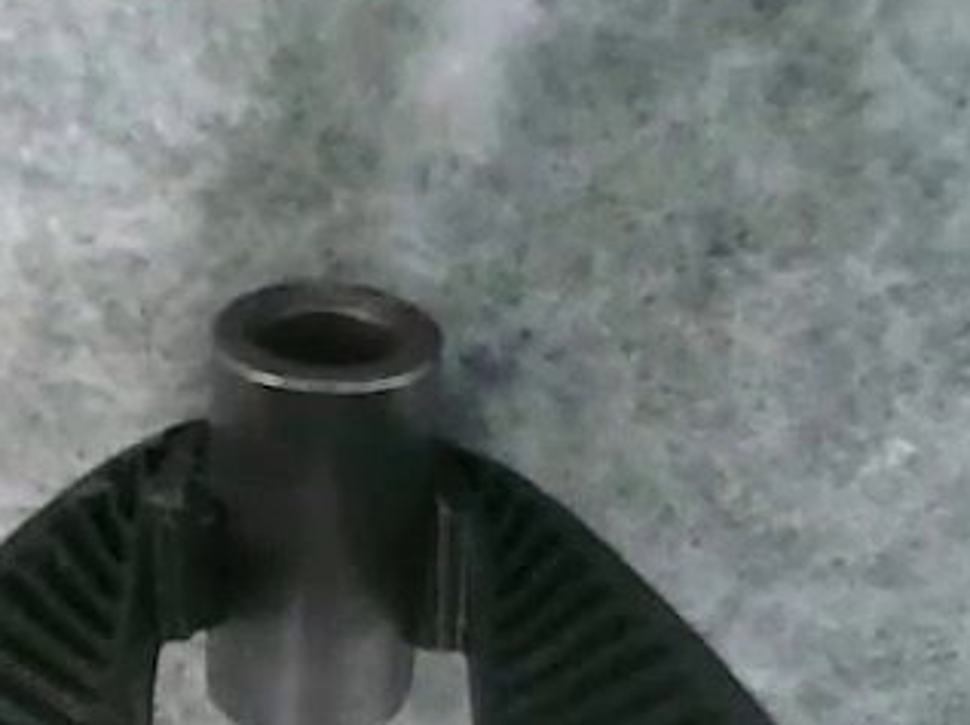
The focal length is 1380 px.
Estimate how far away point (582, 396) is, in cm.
12.4
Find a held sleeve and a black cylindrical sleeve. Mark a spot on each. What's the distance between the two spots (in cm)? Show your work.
Held sleeve: at (319, 524), depth ≈ 10.9 cm
Black cylindrical sleeve: at (316, 371), depth ≈ 10.6 cm
Gap in the image plane ≈ 1.2 cm
Depth gap = 10.9 - 10.6 = 0.3 cm
Total distance = √(gap in the image plane² + depth gap²) = √(1.2² + 0.3²) = 1.2 cm
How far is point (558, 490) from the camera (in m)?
0.128
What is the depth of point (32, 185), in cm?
11.8
